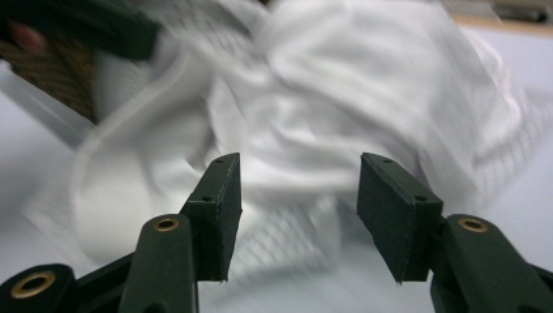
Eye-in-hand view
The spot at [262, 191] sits 0.147 meters from the camera.
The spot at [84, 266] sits 0.167 meters from the camera.
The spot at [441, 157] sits 0.136 meters from the camera.
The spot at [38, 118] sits 0.282 meters from the camera.
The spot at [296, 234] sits 0.154 meters from the camera.
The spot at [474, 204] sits 0.172 meters from the camera.
